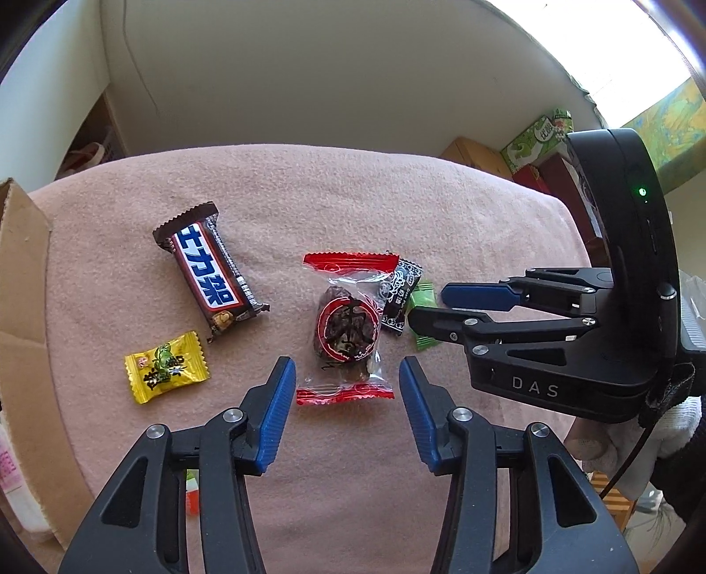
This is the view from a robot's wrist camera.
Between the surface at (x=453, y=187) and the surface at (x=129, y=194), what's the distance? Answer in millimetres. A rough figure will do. 267 mm
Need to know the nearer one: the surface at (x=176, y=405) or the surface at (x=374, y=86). the surface at (x=176, y=405)
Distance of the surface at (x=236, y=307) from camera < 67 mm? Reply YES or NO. NO
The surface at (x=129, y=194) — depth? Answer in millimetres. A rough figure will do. 132 mm
